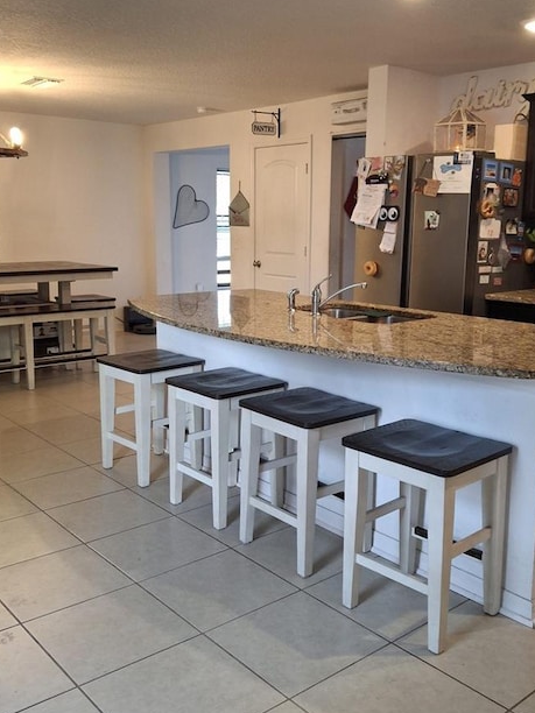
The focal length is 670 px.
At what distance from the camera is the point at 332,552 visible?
9.11 feet

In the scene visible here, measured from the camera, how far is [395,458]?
6.98ft

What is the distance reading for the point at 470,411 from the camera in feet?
7.77

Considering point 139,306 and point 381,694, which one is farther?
point 139,306

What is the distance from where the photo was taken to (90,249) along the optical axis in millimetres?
7898

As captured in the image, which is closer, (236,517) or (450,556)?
(450,556)

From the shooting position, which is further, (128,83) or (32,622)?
(128,83)

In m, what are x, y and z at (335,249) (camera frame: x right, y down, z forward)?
(0.61, -0.96, 5.96)

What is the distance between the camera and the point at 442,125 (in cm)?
452

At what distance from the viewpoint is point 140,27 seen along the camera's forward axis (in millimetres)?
3731

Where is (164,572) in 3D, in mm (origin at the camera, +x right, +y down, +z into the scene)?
(-390, 822, 2623)

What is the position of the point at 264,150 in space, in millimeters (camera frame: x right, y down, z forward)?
(-34, -2022, 6492)

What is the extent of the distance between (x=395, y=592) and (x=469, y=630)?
31 cm

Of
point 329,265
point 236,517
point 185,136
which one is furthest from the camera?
point 185,136

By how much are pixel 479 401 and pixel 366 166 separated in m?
2.79

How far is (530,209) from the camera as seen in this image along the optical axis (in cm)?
434

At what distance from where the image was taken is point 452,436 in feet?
7.63

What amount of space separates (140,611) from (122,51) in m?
3.47

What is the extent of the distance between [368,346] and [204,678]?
1.16 metres

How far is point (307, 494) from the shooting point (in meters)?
2.48

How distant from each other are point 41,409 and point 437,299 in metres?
2.87

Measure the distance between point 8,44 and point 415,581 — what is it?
156 inches

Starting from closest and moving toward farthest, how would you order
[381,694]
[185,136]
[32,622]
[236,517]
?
1. [381,694]
2. [32,622]
3. [236,517]
4. [185,136]
